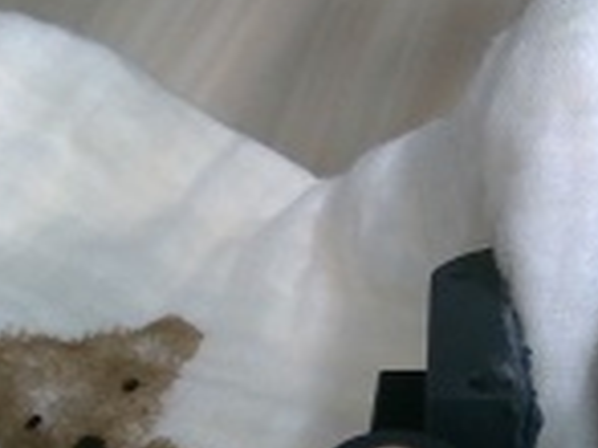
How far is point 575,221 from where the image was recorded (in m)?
0.093

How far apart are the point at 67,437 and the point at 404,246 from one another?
0.054 m

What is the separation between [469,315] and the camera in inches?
3.47

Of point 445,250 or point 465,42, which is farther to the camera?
point 465,42

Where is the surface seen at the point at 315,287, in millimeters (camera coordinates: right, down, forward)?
(2, 8, 115)

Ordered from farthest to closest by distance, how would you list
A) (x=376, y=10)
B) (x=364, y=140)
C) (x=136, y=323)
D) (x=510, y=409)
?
1. (x=376, y=10)
2. (x=364, y=140)
3. (x=136, y=323)
4. (x=510, y=409)

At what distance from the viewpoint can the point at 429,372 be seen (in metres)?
0.078

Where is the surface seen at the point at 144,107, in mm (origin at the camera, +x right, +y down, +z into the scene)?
(-27, -21, 168)

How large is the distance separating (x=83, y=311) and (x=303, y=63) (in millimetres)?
197

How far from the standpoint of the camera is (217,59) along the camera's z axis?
316mm

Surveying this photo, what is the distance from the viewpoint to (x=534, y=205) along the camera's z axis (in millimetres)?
95

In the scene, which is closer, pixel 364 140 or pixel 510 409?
pixel 510 409

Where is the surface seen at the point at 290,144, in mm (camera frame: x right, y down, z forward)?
(-1, -25, 293)

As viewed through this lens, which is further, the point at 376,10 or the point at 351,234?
the point at 376,10

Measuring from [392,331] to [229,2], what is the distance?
24.5cm

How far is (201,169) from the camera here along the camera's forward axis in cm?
16.1

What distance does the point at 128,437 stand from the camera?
0.124 m

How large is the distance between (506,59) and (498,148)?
1.8 centimetres

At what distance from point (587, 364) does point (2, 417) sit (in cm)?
8.1

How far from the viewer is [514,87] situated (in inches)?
4.30

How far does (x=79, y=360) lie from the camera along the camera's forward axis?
0.434 feet

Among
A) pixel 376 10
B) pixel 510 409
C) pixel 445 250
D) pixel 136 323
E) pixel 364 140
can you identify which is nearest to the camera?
pixel 510 409
